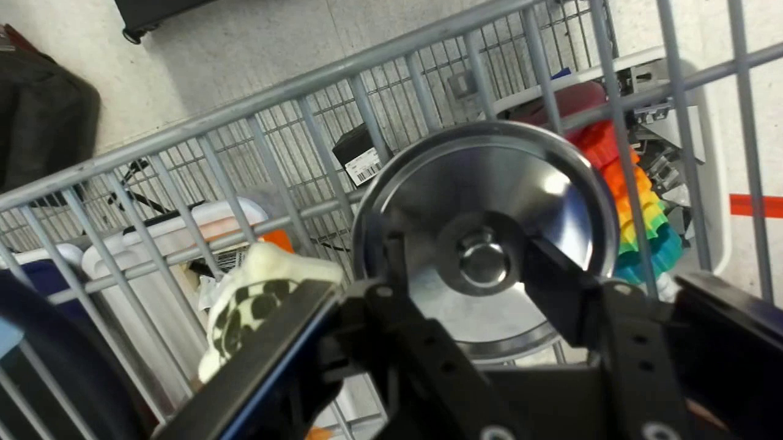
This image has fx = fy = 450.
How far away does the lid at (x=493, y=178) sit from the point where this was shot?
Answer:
Approximately 16.1 centimetres.
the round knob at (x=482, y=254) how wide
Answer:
Around 1.7 centimetres, I'd say.
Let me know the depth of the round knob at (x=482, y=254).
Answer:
Close to 16.1 centimetres.
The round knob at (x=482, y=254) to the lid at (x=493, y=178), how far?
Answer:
Around 2.8 centimetres, point to point.
